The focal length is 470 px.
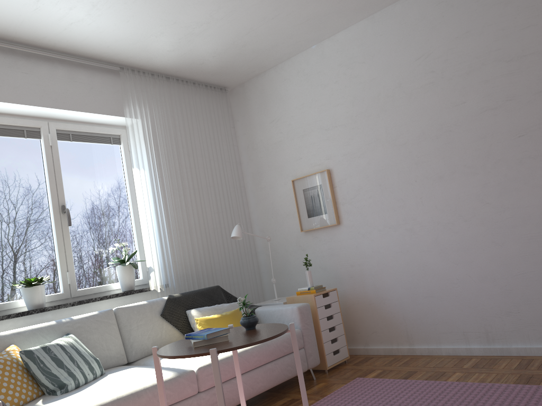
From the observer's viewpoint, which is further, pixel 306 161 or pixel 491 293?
pixel 306 161

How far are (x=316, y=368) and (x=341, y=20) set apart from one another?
2.96 metres

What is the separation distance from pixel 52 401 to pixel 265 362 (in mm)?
1369

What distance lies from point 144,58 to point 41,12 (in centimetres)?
103

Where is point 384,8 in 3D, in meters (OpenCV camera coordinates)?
(0.96, -1.72, 3.97)

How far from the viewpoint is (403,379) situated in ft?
10.9

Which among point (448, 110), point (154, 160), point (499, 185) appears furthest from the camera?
point (154, 160)

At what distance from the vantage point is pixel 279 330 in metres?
2.14

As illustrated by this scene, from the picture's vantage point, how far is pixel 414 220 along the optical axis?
3.87m

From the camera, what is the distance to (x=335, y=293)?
4.09 metres

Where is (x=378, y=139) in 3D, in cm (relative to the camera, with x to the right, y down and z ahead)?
(93, -62, 406)

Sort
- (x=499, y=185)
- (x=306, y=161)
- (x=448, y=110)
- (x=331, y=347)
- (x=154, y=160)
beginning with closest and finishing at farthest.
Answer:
1. (x=499, y=185)
2. (x=448, y=110)
3. (x=331, y=347)
4. (x=154, y=160)
5. (x=306, y=161)

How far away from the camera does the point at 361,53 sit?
4.13 m

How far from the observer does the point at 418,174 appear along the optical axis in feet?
12.6

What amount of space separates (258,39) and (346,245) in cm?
200

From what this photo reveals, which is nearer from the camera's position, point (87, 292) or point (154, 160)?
point (87, 292)

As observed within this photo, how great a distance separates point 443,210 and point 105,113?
9.59 ft

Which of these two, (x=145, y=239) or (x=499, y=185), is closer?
(x=499, y=185)

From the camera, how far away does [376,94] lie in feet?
13.3

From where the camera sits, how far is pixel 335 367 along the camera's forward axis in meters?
3.95

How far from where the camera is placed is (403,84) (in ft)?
12.8

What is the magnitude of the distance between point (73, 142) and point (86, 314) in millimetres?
1572

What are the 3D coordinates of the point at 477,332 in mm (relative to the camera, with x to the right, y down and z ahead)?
(1575, 926, 3584)
